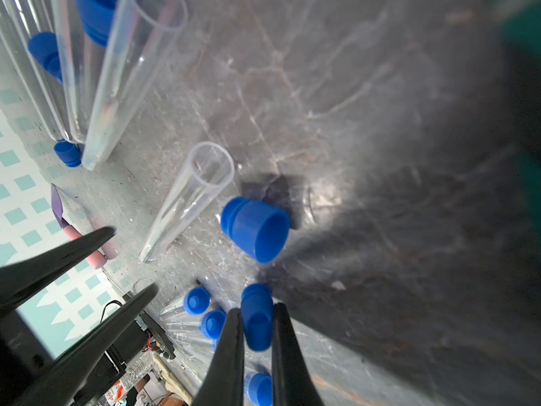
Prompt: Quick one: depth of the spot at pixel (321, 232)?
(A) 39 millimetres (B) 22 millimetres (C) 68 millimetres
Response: C

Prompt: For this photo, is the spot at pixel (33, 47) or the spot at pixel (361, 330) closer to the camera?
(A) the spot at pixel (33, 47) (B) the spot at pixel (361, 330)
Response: B

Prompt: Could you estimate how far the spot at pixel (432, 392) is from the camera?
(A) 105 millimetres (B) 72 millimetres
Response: B

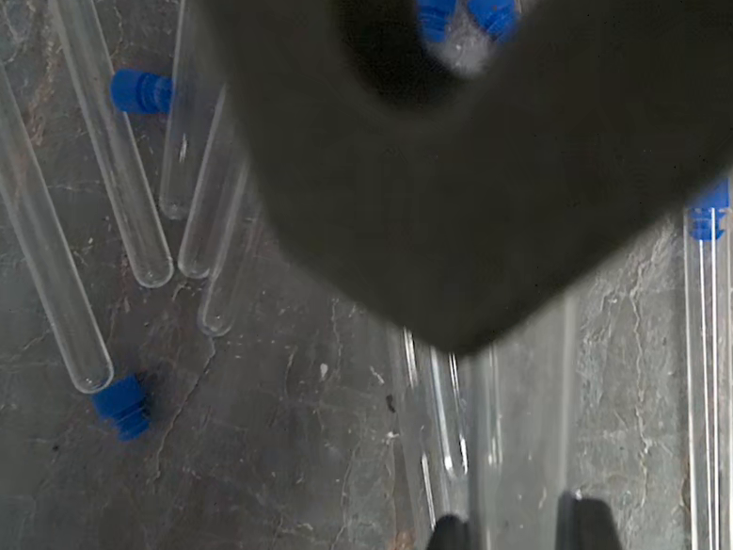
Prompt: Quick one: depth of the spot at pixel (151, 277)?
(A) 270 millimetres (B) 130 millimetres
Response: A

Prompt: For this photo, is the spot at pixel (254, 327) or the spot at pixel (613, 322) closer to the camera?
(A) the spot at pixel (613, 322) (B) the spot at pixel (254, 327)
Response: A

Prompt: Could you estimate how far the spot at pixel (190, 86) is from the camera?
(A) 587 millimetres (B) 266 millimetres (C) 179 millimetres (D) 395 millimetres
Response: B

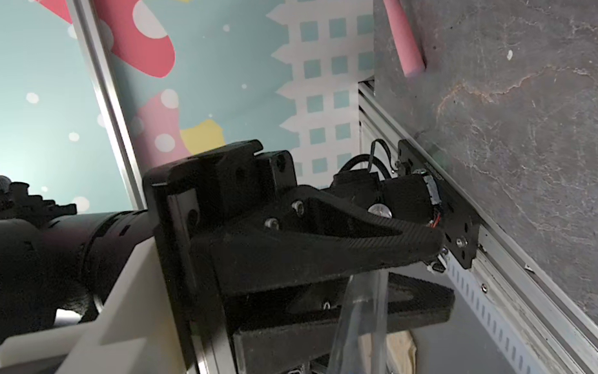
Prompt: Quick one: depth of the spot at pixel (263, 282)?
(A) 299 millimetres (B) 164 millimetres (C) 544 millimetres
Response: B

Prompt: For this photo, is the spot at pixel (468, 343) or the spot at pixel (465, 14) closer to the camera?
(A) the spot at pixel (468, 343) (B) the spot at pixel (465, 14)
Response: B

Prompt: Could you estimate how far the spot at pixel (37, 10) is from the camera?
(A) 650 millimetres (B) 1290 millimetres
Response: A

